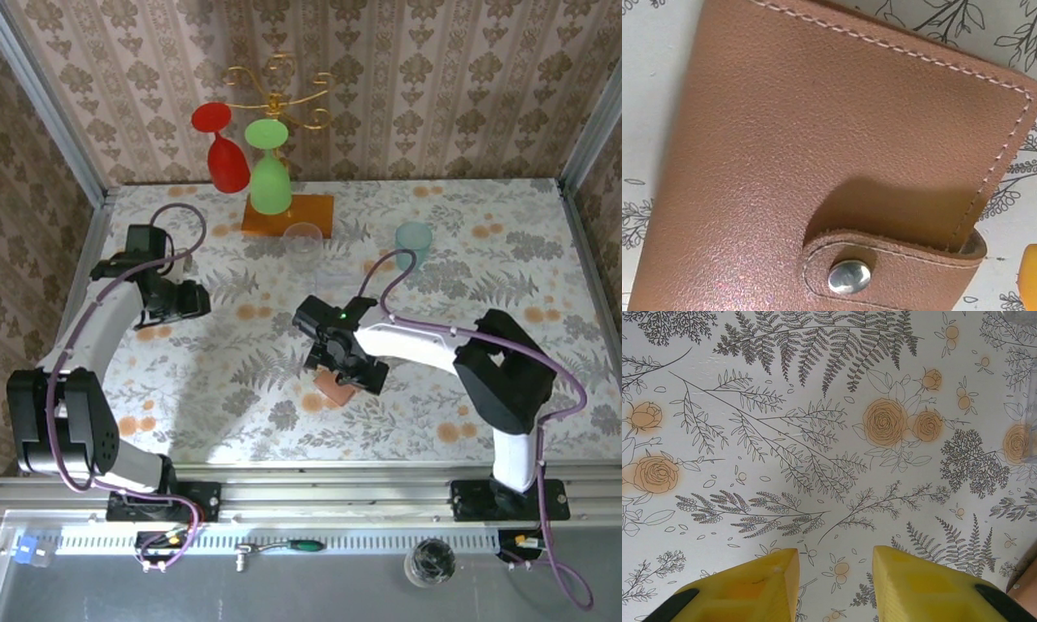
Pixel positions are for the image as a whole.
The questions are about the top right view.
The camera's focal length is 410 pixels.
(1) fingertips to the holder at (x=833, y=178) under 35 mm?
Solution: Yes
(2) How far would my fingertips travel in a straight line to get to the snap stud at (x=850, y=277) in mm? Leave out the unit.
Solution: 7
